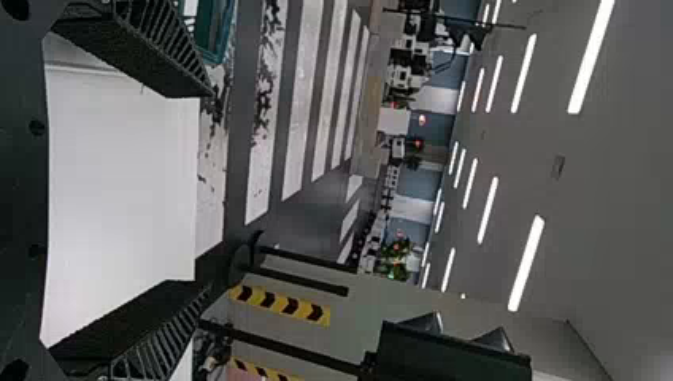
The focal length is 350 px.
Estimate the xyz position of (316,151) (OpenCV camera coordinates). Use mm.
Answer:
(-245, -457, 4229)

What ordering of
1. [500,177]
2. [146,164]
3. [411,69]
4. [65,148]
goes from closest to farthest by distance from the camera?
1. [65,148]
2. [146,164]
3. [500,177]
4. [411,69]

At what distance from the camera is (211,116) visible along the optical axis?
6.486 feet

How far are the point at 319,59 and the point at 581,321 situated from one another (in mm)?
3366

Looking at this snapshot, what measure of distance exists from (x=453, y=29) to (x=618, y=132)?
3824 millimetres

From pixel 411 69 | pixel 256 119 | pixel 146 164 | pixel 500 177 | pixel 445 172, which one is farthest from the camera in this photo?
pixel 445 172

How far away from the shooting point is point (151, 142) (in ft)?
1.791

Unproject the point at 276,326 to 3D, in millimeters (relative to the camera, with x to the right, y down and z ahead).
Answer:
(-462, 1064, 2656)

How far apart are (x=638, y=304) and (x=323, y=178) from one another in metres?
3.487

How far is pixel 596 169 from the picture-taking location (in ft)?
9.676

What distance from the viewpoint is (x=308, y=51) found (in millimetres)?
3264

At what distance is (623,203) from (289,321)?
8.588 feet

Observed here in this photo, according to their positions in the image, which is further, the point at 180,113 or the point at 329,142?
the point at 329,142

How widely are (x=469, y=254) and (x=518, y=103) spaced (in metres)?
3.088

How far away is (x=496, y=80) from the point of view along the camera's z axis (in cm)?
782.1

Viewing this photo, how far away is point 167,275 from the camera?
0.648 m

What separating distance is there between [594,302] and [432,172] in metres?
10.807

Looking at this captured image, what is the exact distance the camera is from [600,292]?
8.327 feet

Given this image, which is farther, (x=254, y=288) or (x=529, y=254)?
(x=529, y=254)

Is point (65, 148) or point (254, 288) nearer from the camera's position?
point (65, 148)

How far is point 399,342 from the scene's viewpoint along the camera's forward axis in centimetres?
170.6

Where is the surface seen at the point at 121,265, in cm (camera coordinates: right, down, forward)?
(-33.5, 12.0, 53.2)

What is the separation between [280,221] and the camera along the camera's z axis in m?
3.460
